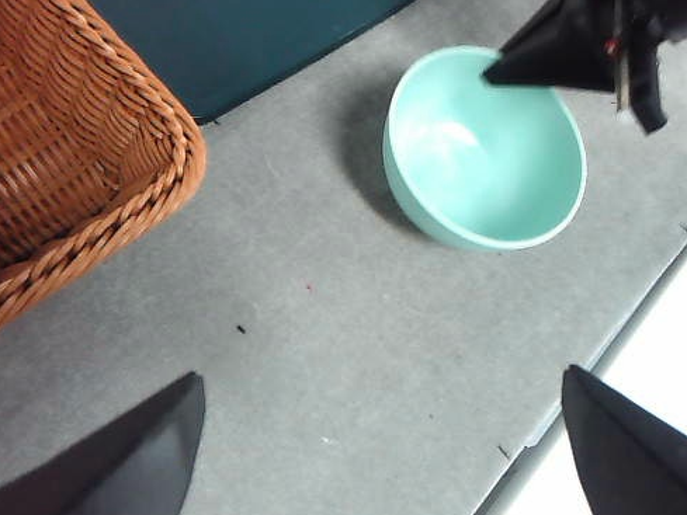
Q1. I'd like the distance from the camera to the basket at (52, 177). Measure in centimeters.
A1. 32.9 centimeters

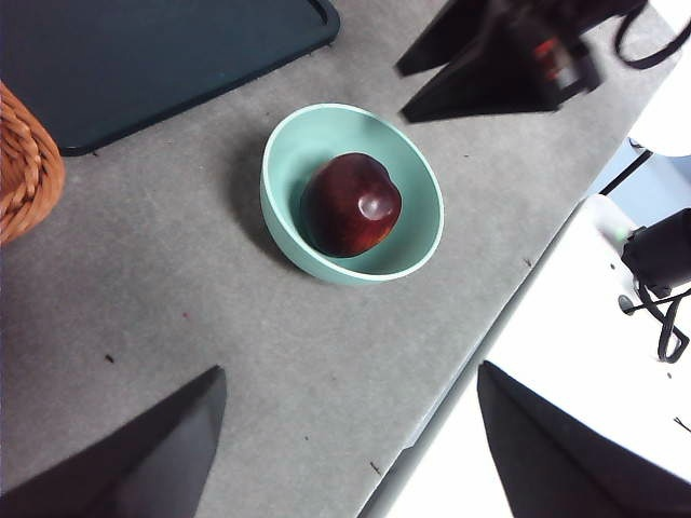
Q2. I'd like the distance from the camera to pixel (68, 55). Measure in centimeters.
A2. 30.1 centimeters

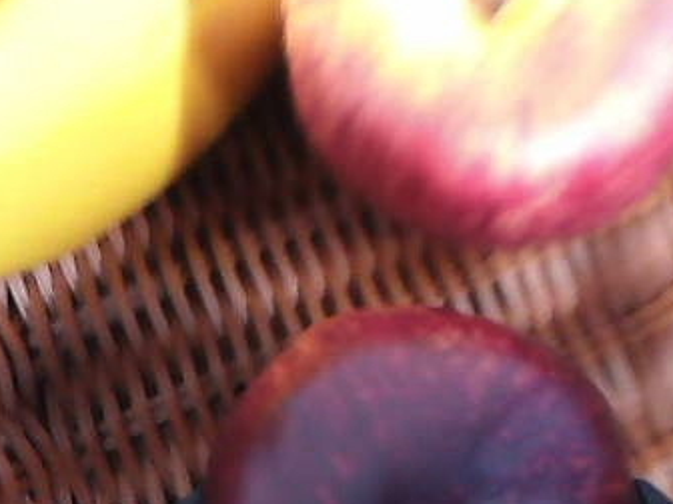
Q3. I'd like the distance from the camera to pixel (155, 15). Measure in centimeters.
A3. 15.1 centimeters

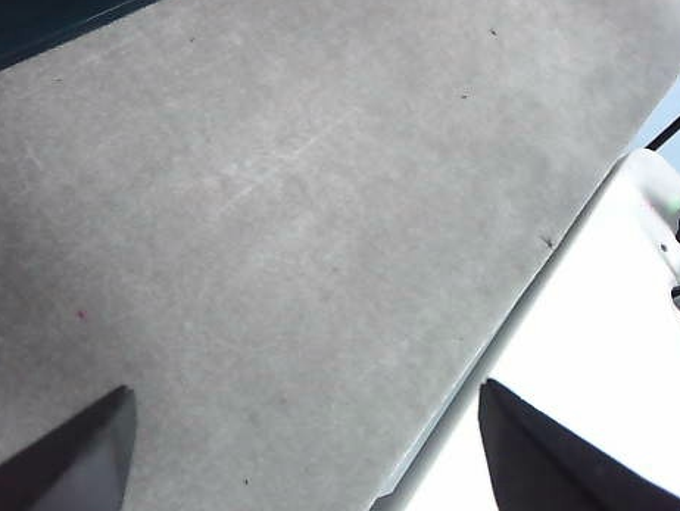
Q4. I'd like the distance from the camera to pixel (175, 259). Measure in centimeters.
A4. 30.0 centimeters

